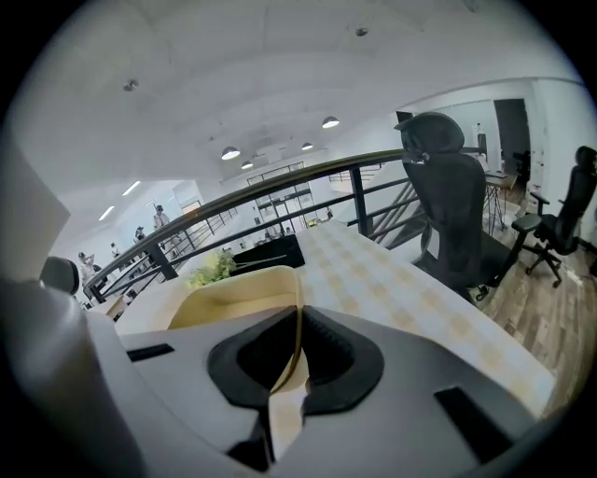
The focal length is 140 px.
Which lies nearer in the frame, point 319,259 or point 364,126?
point 319,259

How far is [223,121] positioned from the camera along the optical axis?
3267 millimetres

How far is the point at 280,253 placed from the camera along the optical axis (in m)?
0.494

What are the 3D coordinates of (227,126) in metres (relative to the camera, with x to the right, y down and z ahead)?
(-2.358, -3.607, 3.558)

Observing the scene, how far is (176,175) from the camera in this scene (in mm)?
3129

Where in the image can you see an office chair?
[451, 202]

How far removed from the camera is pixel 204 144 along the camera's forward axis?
383.8cm

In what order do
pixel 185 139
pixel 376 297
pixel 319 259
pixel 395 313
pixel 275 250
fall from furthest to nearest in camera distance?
1. pixel 185 139
2. pixel 275 250
3. pixel 319 259
4. pixel 376 297
5. pixel 395 313

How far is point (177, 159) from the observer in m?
3.026

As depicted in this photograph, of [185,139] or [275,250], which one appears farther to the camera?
[185,139]

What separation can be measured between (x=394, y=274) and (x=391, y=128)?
512.9 cm

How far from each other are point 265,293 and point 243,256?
415 mm

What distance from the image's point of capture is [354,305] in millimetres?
244

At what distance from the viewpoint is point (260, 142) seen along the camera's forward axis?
504.0 cm

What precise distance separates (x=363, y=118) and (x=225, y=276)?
6.034 metres

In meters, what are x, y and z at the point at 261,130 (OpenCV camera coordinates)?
(-1.472, -4.131, 4.541)

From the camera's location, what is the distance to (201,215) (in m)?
0.700

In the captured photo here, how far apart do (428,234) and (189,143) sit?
19.555 ft
